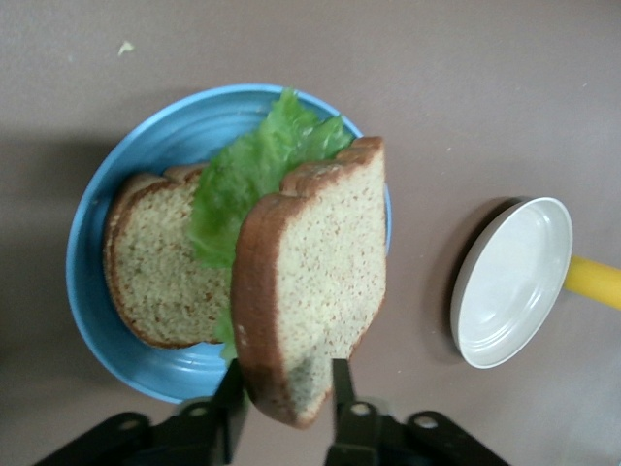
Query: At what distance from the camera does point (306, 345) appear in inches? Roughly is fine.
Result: 5
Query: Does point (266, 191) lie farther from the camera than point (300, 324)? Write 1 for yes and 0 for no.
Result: 1
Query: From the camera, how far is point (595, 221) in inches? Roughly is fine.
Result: 21
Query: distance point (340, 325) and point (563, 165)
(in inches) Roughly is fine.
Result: 16
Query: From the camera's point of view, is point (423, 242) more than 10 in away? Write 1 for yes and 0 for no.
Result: 1
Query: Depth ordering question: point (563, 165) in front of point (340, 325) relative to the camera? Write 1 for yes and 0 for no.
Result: 0
